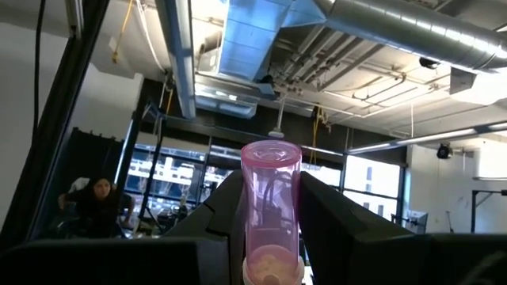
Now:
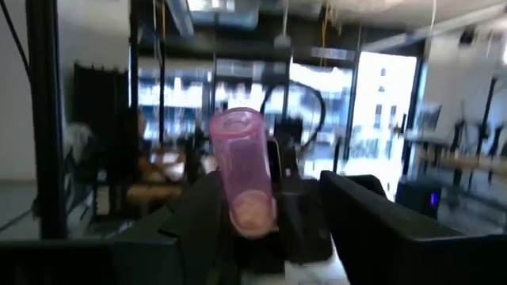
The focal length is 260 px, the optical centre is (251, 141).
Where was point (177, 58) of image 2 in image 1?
[174, 139]
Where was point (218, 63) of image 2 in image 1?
[212, 147]
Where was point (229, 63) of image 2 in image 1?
[222, 149]
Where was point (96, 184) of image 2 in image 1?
hidden
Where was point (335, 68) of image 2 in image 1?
[323, 167]
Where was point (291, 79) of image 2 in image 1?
hidden
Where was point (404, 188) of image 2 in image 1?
out of view
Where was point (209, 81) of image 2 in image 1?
[202, 160]
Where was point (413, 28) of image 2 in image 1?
[395, 137]
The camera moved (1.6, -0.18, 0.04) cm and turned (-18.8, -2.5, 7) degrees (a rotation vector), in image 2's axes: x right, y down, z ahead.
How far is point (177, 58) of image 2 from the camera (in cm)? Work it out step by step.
In image 1: (174, 139)
Lens distortion: small
Without the rotation = (174, 139) rotated by (18.8, 2.5, -7) degrees = (178, 60)
Shift in y = 60 - 58 = 2 px, too small to triangulate
Estimated depth ≈ 424.6 cm
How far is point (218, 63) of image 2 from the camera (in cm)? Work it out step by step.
In image 1: (212, 147)
Lens distortion: small
Without the rotation = (212, 147) rotated by (18.8, 2.5, -7) degrees = (218, 64)
Shift in y = 64 - 63 = 1 px, too small to triangulate
Estimated depth ≈ 431.1 cm
